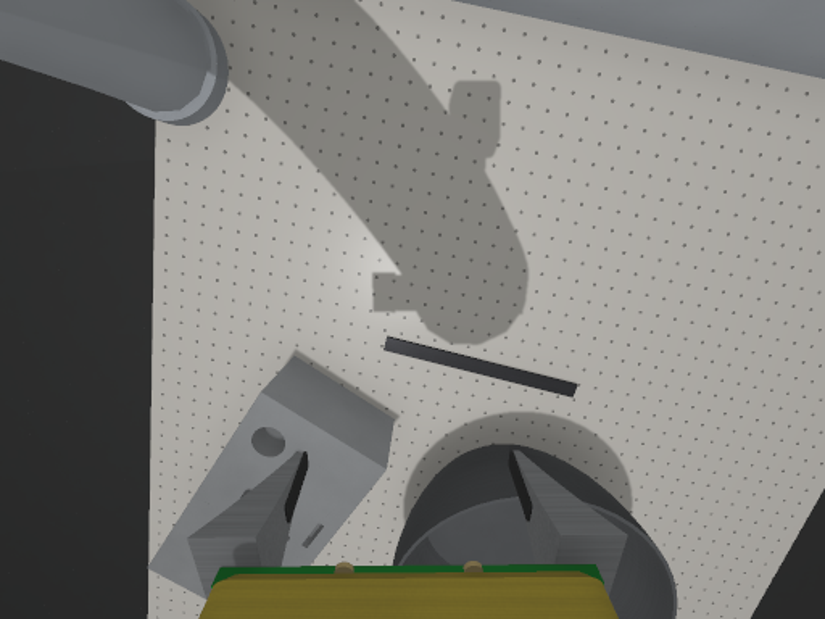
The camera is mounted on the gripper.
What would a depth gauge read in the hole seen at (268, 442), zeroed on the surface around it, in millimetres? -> Approximately 24mm
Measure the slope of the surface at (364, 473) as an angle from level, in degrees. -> Approximately 0 degrees
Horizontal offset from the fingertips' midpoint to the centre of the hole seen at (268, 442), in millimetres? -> Approximately 144mm
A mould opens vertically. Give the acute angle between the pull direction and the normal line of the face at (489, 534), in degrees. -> Approximately 0 degrees
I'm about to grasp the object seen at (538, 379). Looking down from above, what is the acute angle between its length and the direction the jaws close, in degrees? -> Approximately 14 degrees
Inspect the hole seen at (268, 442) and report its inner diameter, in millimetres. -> Approximately 27mm
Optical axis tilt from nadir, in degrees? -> Approximately 15 degrees
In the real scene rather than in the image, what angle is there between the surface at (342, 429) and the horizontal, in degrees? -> Approximately 90 degrees
